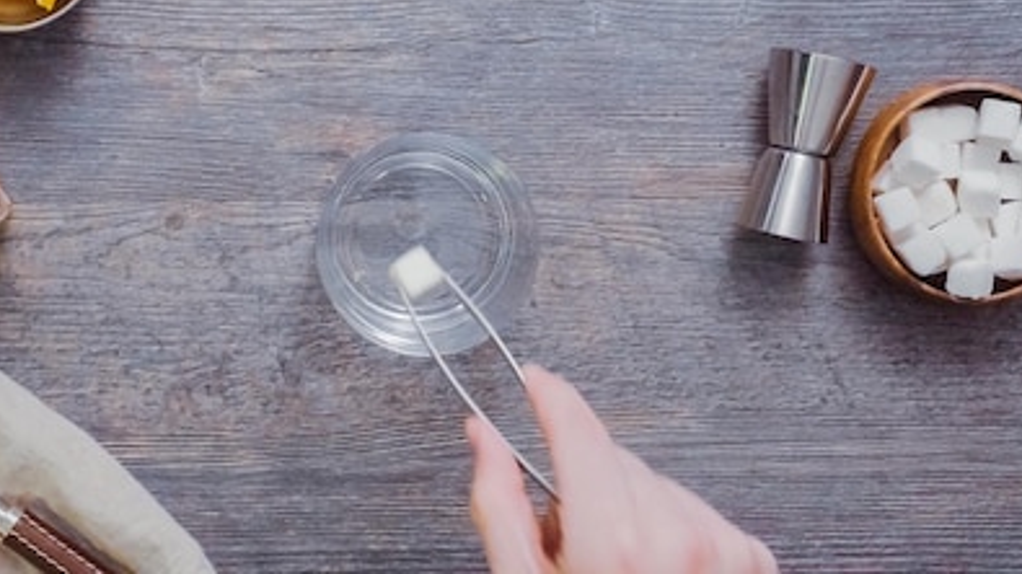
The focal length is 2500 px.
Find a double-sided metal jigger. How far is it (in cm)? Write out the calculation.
Pixel: (803, 140)
Edges: (780, 236), (824, 55)
Size in the image = √((824 − 780)² + (236 − 55)²) = 186 px
Actual size ≈ 7.8 cm
Depth = focal length × actual size ÷ size in the image = 2500 × 7.8 ÷ 186 = 104.8 cm
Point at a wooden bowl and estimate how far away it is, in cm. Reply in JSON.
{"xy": [888, 143], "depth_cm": 105.7}
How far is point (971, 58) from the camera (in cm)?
107.9
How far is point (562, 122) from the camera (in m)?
1.074
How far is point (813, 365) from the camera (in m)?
1.075
